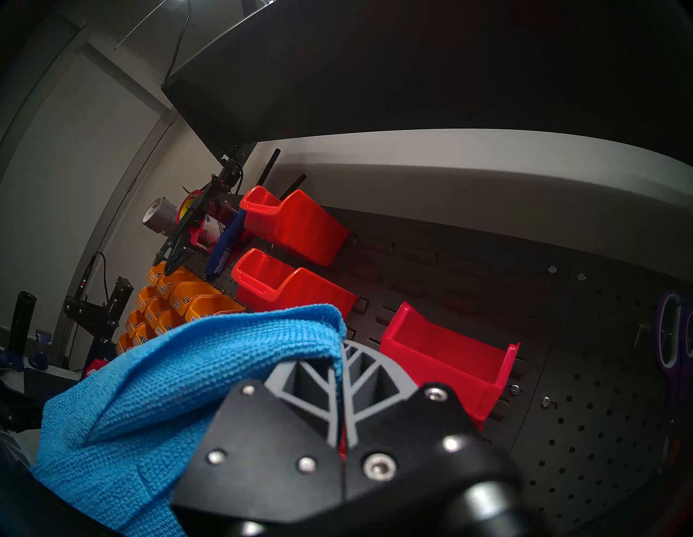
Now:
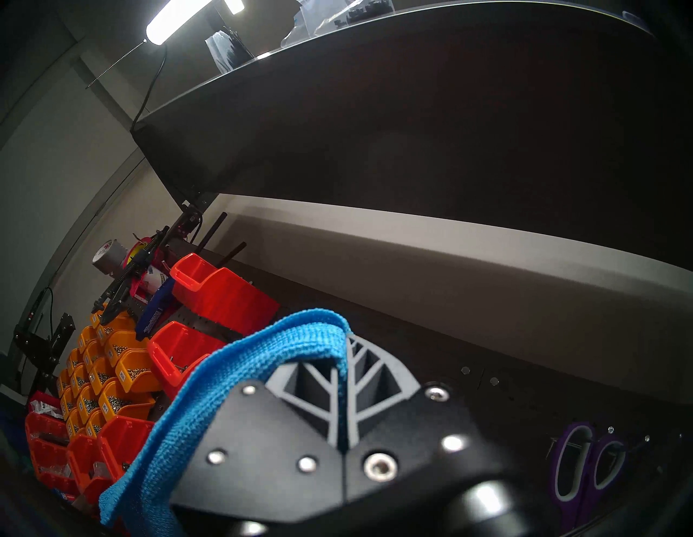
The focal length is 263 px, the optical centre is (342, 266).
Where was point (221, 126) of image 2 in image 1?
[266, 59]
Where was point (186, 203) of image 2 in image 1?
[226, 157]
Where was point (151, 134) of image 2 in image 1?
[185, 88]
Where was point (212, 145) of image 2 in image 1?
[254, 84]
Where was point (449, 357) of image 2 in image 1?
[535, 258]
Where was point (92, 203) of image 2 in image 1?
[123, 181]
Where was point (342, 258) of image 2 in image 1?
[396, 189]
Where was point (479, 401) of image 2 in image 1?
[569, 296]
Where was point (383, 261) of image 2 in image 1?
[442, 186]
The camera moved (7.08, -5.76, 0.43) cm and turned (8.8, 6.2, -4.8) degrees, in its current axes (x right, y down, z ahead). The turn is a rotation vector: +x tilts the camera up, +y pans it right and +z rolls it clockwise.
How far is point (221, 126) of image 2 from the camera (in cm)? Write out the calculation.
Match in image 1: (266, 59)
Lens distortion: too large to triangulate
Estimated depth ≈ 47.2 cm
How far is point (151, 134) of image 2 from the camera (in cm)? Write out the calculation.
Match in image 1: (185, 88)
Lens distortion: too large to triangulate
Estimated depth ≈ 62.5 cm
